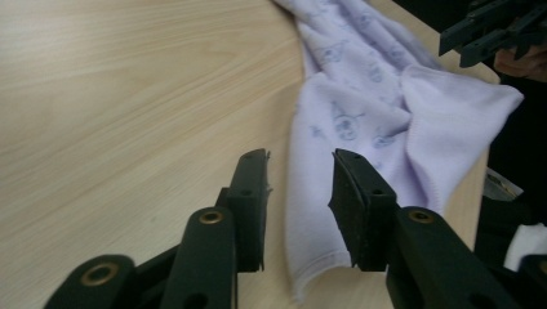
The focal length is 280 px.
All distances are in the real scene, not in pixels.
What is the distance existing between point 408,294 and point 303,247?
0.229ft

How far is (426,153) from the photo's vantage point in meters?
0.23

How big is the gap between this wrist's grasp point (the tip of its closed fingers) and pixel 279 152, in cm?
8.3

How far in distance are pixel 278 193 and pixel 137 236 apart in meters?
0.08

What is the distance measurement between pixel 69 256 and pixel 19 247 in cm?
1.8

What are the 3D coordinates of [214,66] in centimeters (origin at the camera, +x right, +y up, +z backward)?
(-4.6, 7.0, -22.4)

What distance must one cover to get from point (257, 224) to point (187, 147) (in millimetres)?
108

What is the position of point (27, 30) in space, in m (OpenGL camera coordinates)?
(-0.155, 0.079, -0.176)

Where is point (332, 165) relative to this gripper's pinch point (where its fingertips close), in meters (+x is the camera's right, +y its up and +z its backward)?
(0.028, -0.001, -0.067)

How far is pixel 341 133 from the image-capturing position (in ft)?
0.69

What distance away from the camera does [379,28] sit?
0.32 m

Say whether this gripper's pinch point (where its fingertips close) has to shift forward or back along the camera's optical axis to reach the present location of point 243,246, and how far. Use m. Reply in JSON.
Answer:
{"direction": "back", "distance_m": 0.036}

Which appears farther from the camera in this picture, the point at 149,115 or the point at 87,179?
the point at 149,115

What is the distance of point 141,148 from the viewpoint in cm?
15.7

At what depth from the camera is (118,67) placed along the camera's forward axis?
0.19 metres

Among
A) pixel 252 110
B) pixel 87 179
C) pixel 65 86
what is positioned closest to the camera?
pixel 87 179

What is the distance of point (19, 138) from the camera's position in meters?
0.14

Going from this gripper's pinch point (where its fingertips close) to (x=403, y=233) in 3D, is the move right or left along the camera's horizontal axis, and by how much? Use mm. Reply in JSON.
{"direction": "right", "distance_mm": 20}

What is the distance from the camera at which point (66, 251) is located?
0.12m

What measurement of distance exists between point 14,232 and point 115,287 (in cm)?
10.0

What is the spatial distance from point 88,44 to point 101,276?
0.621ft

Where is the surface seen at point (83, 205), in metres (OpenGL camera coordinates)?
(-0.088, -0.024, -0.129)

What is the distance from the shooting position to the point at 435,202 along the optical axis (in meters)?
0.20

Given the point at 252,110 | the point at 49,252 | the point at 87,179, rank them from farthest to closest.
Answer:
1. the point at 252,110
2. the point at 87,179
3. the point at 49,252

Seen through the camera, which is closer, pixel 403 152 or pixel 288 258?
pixel 288 258

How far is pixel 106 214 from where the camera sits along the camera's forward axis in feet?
0.43

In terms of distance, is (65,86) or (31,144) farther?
(65,86)
